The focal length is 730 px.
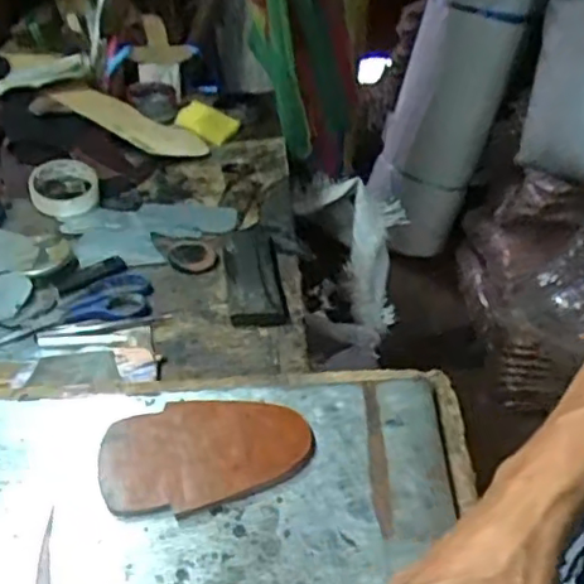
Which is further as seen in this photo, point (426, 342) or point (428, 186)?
point (428, 186)

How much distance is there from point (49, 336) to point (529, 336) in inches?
50.48

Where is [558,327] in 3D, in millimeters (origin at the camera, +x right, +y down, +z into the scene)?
(605, 82, 1715)

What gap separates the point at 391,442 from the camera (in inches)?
21.43

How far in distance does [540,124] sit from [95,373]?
61.01 inches

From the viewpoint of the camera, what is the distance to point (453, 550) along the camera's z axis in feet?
1.220

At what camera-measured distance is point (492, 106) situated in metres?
2.146

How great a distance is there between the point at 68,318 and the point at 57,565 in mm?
292

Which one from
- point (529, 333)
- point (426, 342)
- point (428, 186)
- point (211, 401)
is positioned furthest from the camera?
point (428, 186)

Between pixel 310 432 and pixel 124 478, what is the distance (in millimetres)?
142

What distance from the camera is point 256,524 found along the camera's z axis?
0.497 metres

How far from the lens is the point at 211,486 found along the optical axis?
50.9cm

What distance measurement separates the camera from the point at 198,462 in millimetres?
524

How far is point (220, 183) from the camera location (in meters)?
0.983

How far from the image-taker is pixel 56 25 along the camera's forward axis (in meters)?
1.222

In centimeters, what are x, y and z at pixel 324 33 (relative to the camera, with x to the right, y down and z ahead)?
(5.5, -44.3, 129.3)

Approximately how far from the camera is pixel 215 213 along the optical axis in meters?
0.915

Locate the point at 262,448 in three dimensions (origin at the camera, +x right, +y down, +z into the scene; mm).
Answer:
(-21, 115, 533)

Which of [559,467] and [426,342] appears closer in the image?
[559,467]

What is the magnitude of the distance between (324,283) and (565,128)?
0.963m

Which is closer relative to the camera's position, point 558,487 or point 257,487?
point 558,487

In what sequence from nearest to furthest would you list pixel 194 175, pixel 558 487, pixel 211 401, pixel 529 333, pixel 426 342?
1. pixel 558 487
2. pixel 211 401
3. pixel 194 175
4. pixel 529 333
5. pixel 426 342

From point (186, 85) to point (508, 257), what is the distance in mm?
1113
